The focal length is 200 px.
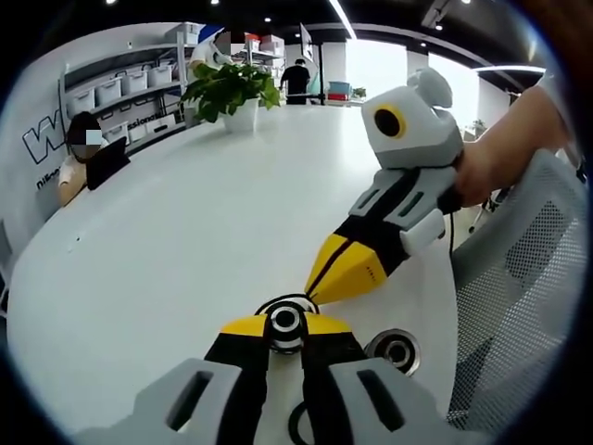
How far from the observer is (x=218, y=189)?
310 mm

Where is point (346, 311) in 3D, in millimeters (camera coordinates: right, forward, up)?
(43, 145, -69)

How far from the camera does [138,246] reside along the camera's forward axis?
20.7 cm

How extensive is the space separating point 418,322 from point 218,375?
6.16 inches

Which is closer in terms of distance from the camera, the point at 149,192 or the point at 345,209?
the point at 345,209

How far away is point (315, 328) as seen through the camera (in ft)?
0.28

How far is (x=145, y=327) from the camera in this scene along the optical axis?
124mm

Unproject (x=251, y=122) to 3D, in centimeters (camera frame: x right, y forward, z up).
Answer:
(-15.8, 65.2, 38.7)

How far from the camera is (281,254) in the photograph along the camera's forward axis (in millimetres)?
196

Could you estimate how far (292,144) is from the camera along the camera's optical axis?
49.0 cm

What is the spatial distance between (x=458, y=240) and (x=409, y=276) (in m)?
0.12

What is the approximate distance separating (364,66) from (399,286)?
18.396ft

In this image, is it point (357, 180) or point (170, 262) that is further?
point (357, 180)

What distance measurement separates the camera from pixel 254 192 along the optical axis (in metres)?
0.29

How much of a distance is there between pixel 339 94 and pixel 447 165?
329.6cm

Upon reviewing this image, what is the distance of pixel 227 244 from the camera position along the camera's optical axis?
0.21m

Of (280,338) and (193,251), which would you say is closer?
(280,338)

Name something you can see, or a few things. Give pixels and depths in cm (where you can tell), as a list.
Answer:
- bare metal wheel (397, 348): 9.9 cm
- black rubber ring (295, 299)
- small metal wheel (285, 318): 12.6 cm
